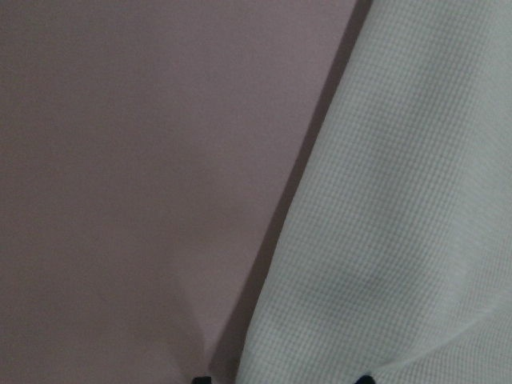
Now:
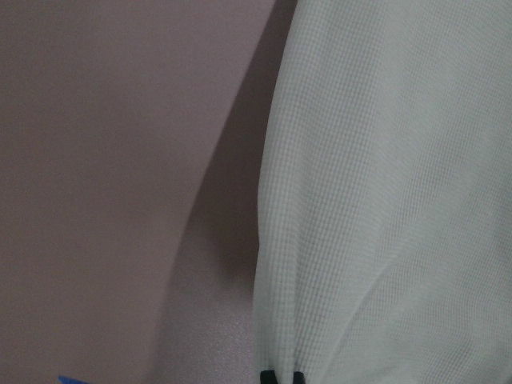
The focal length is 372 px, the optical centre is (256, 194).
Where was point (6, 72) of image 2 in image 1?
[17, 79]
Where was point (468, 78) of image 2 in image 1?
out of view
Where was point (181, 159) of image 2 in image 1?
[225, 188]
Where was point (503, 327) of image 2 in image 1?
out of view
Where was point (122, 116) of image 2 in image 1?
[155, 134]
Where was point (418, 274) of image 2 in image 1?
out of view
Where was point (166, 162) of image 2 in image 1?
[207, 191]
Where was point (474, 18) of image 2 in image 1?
out of view
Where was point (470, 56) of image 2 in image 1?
out of view
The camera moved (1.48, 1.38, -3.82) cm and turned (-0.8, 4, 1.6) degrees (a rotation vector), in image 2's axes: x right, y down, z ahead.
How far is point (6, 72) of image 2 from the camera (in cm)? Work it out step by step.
Same point in image 1: (17, 79)
Lens distortion: small
Corrected for the turn = (17, 79) rotated by (0.8, -4, -1.6) degrees = (-26, 75)
Parallax in x = -26 − 6 = -32 px
Pixels from centre = -26 − 256 = -282 px
Depth = (focal length × move right − pixels from centre × move ahead) / parallax = (372 × 1.48 − (-282) × (-3.82)) / (-32) = (550.56 − 1077.24) / (-32) = -526.68 / (-32) = 16.5 cm
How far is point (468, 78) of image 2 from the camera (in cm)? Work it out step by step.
Same point in image 1: out of view, so can't triangulate
Estimated depth ≈ 22.0 cm
